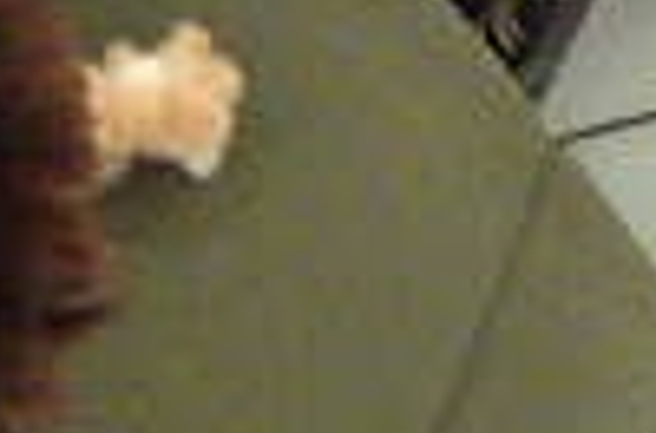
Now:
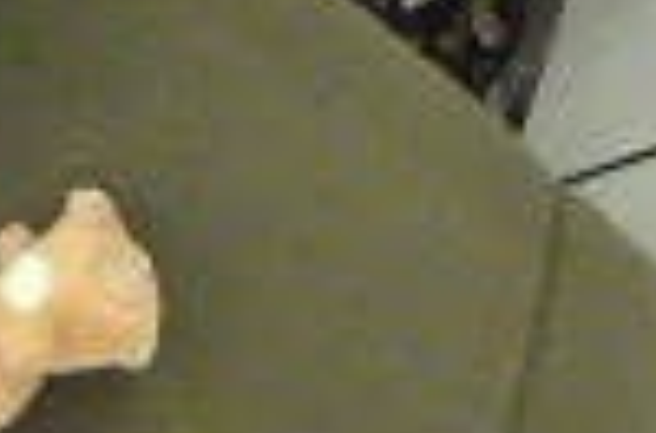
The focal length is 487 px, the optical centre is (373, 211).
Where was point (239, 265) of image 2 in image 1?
[282, 133]
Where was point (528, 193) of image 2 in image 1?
[524, 140]
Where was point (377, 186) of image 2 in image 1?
[400, 100]
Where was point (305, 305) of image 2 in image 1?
[329, 177]
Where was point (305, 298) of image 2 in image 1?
[330, 172]
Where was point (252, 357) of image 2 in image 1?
[281, 208]
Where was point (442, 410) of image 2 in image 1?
[428, 296]
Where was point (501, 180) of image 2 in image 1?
[503, 123]
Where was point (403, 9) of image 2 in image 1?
out of view
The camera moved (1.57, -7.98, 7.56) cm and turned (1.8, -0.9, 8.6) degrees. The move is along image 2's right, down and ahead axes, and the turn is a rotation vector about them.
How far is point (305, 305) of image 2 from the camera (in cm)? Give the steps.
Same point in image 1: (329, 177)
Lens distortion: small
Corrected for the turn = (329, 177) rotated by (-1.8, 0.9, -8.6) degrees = (333, 199)
Parallax in y = 199 - 305 = -106 px
Pixels from centre = 199 - 211 = -12 px
Depth = (focal length · move down - pixels from centre · move ahead) / parallax = (487 · (-7.98) - (-12) · 7.56) / (-106) = (-3886.26 - (-90.72)) / (-106) = -3795.54 / (-106) = 35.8 cm
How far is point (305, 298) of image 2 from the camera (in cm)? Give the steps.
Same point in image 1: (330, 172)
Lens distortion: small
Corrected for the turn = (330, 172) rotated by (-1.8, 0.9, -8.6) degrees = (334, 194)
Parallax in y = 194 - 298 = -104 px
Pixels from centre = 194 - 211 = -17 px
Depth = (focal length · move down - pixels from centre · move ahead) / parallax = (487 · (-7.98) - (-17) · 7.56) / (-104) = (-3886.26 - (-128.52)) / (-104) = -3757.74 / (-104) = 36.1 cm
